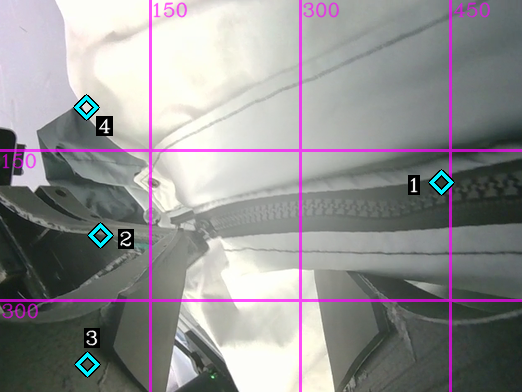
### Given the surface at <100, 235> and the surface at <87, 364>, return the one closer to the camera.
surface at <87, 364>

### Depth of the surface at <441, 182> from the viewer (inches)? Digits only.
3.7

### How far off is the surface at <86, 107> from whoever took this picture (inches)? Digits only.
10.0

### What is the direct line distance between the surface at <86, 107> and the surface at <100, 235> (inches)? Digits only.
4.6

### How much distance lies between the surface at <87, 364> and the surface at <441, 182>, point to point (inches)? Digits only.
3.5

